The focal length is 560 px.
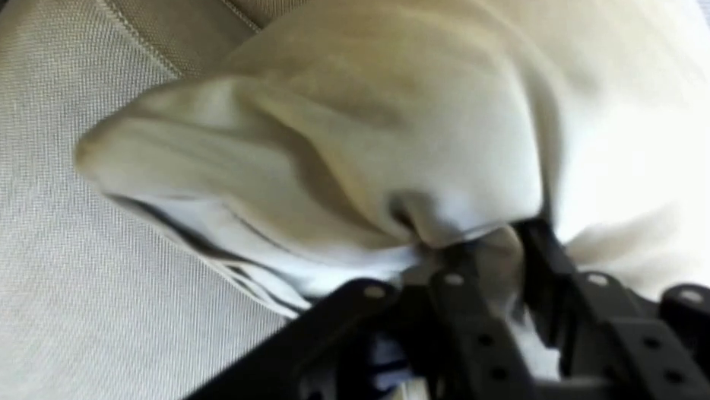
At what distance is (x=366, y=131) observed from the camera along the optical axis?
0.150 m

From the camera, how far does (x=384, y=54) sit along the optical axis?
0.496 ft

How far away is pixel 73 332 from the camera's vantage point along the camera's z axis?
0.287m

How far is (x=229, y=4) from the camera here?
0.290m

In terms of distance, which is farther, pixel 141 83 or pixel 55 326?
pixel 55 326

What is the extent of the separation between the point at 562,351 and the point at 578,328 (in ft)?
0.050

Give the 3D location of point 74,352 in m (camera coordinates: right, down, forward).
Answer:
(-0.144, 0.078, 0.293)

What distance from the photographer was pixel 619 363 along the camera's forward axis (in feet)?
0.300

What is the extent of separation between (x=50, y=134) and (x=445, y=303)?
0.195 meters

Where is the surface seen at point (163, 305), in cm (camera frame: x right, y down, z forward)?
(-9.7, 5.4, 28.8)

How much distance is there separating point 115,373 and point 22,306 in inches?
2.29

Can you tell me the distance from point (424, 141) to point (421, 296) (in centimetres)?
4.3

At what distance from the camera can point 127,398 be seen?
0.311m

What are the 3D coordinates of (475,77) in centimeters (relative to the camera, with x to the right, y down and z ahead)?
(3.2, -3.2, 14.6)

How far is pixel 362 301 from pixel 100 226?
18.8cm

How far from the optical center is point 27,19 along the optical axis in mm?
216

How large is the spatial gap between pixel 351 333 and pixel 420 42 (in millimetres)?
83

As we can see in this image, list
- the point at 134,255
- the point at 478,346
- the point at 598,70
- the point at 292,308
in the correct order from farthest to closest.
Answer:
the point at 134,255 → the point at 292,308 → the point at 598,70 → the point at 478,346

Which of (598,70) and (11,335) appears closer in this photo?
(598,70)

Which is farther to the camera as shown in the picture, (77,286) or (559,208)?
(77,286)

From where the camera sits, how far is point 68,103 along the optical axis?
232 mm

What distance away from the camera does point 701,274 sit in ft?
0.601

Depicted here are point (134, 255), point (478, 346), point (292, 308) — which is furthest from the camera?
point (134, 255)
